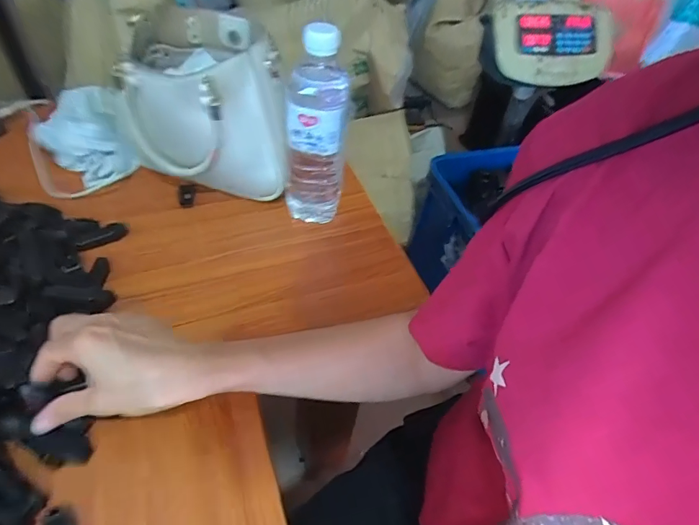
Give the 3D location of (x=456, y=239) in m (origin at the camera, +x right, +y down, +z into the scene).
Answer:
(0.218, -0.048, 0.886)

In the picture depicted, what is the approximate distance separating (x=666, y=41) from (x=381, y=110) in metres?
1.413

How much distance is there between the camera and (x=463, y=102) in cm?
186.3

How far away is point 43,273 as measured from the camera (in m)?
0.412

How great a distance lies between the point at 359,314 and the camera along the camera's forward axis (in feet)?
1.497

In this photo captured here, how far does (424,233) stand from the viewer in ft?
3.261

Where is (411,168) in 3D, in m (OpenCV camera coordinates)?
(0.153, -0.231, 1.067)

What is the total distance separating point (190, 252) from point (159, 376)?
0.204 metres

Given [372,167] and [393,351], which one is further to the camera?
[372,167]

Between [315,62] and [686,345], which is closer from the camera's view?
[686,345]

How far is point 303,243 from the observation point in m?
0.508

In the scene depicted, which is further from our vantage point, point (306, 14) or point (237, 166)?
point (306, 14)

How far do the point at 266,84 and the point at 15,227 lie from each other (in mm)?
301

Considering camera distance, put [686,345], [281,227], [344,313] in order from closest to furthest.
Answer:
[686,345]
[344,313]
[281,227]

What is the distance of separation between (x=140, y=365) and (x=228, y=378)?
0.060 m

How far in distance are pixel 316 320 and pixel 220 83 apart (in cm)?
25.2

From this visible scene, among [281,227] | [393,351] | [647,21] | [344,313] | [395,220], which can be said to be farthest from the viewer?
[647,21]

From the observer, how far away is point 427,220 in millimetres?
972

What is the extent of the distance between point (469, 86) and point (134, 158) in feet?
5.374

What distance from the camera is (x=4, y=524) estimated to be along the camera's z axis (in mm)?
282

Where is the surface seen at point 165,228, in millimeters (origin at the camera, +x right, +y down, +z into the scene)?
(-211, -39, 499)

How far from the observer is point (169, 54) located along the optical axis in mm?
518

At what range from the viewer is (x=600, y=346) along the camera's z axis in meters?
0.171
